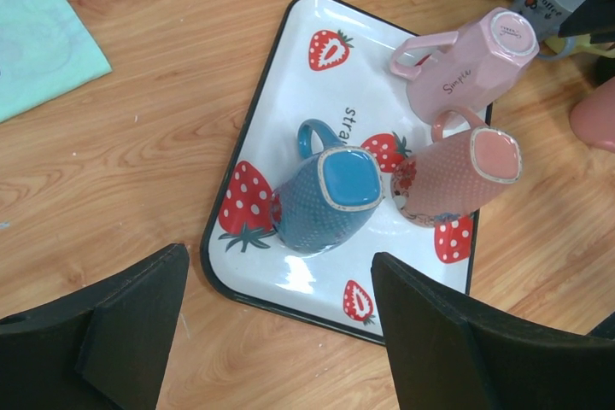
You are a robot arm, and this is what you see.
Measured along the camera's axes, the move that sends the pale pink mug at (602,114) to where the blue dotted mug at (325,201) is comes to 35.6 cm to the left, 10.7 cm down and 17.6 cm back.
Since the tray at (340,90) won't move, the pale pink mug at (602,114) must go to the left in the image to meet it.
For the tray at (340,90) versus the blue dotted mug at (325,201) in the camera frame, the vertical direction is up.
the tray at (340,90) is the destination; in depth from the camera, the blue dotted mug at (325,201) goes farther
